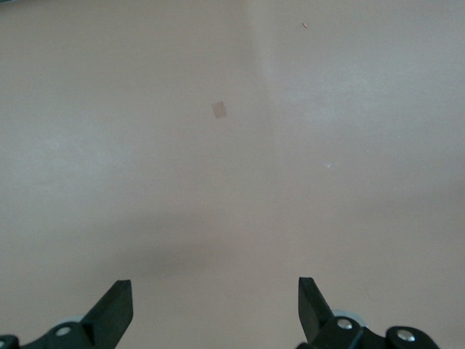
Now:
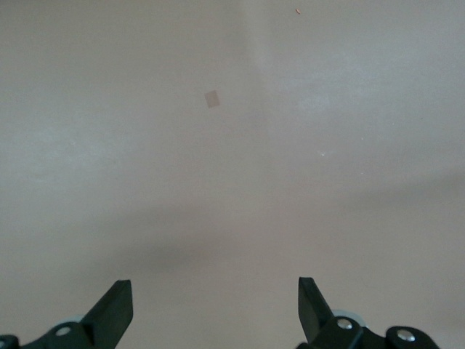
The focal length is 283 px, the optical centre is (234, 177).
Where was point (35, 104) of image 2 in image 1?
[44, 112]
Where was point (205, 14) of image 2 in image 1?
[214, 27]
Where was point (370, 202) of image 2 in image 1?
[375, 214]
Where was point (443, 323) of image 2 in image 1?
[450, 339]
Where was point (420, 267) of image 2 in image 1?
[426, 281]
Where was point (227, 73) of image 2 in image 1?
[235, 84]
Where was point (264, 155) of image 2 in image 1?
[269, 166]
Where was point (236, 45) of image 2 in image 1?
[244, 57]
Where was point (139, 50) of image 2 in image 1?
[148, 61]
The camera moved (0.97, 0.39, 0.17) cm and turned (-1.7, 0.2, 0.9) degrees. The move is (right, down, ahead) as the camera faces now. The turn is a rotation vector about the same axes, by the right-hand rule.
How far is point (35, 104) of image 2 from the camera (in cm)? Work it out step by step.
In image 1: (44, 112)
Lens distortion: small
Without the rotation = (44, 112) rotated by (1.7, -0.2, -0.9) degrees = (40, 106)
Shift in x = 40 - 35 = 5 px, too small to triangulate
Depth by eye ≈ 55.7 cm
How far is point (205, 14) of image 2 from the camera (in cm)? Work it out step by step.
In image 1: (214, 27)
Lens distortion: small
Without the rotation = (214, 27) rotated by (1.7, -0.2, -0.9) degrees = (210, 16)
Shift in x = 210 - 205 = 5 px, too small to triangulate
Depth by eye ≈ 53.1 cm
